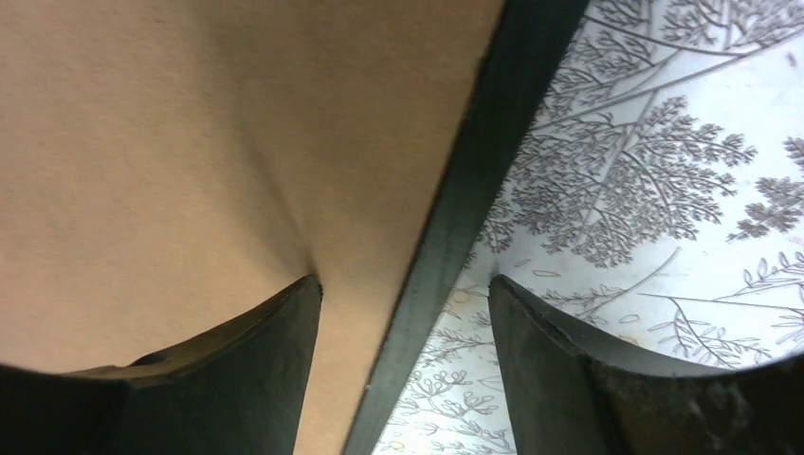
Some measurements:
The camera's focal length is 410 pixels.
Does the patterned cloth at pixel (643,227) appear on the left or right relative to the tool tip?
Right
